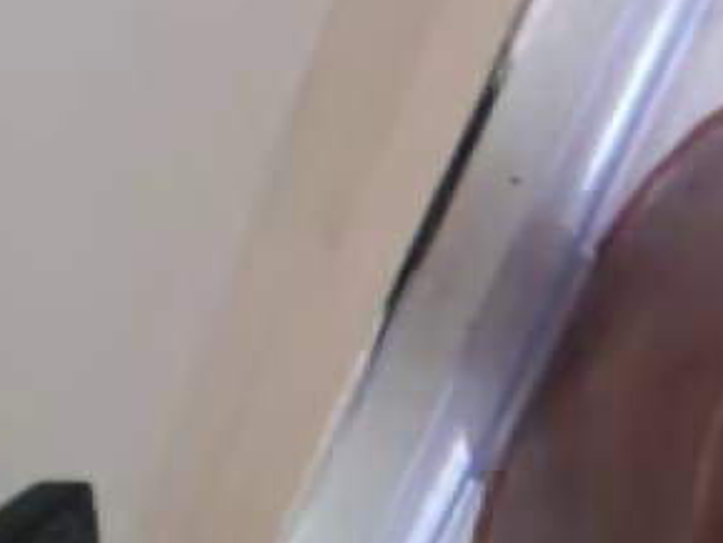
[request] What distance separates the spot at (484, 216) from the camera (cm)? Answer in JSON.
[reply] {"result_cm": 20.4}
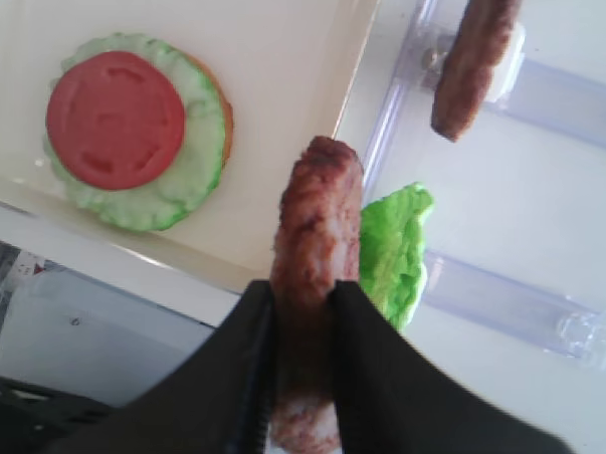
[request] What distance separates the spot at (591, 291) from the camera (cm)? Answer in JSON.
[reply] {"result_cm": 30.0}
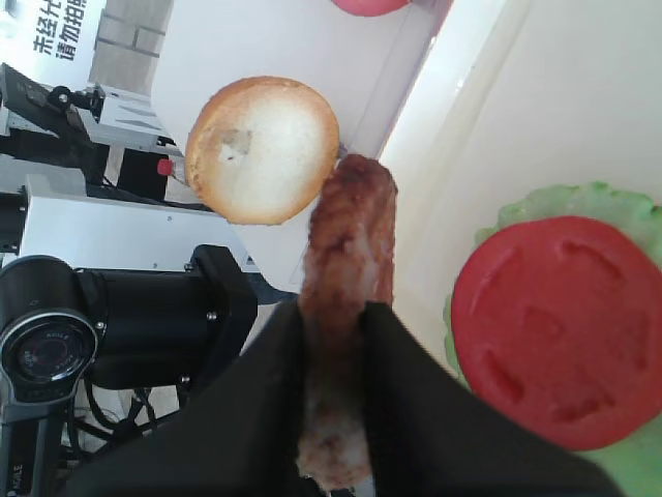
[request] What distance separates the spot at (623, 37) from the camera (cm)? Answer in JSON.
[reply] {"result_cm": 20.0}
